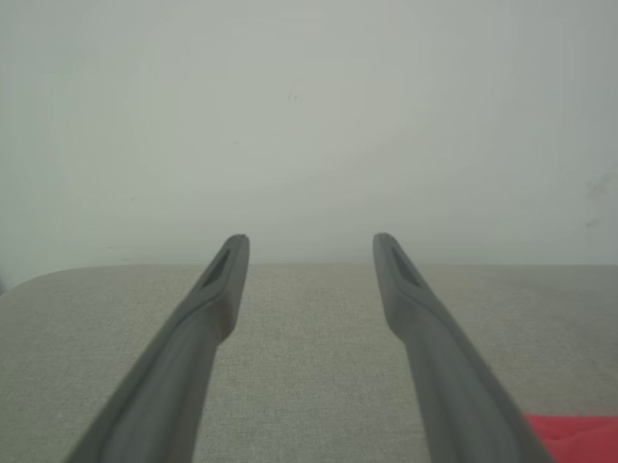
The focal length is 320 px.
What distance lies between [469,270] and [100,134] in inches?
27.36

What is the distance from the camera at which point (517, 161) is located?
65.5 cm

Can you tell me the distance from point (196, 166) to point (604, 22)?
0.855m

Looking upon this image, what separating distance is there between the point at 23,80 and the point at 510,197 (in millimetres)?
989

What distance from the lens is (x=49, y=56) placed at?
52.7 centimetres

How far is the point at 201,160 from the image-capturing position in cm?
61.4

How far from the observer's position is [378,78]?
574 mm

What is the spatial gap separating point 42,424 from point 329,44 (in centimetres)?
62.2

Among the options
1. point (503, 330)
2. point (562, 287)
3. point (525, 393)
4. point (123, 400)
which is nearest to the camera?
point (123, 400)

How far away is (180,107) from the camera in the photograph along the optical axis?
57.5 cm

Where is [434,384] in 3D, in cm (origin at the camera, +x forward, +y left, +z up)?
(6.2, -2.5, -3.1)

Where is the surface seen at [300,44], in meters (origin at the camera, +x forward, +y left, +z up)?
(0.545, 0.015, 0.334)

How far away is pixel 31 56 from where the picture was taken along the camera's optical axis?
1.724ft

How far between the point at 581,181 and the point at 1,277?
1.333 metres

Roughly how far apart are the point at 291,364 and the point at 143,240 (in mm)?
513

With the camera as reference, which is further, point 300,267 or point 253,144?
point 253,144

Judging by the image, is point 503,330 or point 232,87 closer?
point 503,330

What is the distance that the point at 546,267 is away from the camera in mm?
516

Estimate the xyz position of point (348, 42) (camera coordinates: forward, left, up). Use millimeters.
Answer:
(548, -71, 340)

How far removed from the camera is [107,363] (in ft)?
0.986

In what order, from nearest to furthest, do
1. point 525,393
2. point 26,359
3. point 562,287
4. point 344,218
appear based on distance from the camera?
point 525,393 < point 26,359 < point 562,287 < point 344,218

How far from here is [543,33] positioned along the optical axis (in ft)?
1.825

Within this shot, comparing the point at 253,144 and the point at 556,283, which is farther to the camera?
the point at 253,144
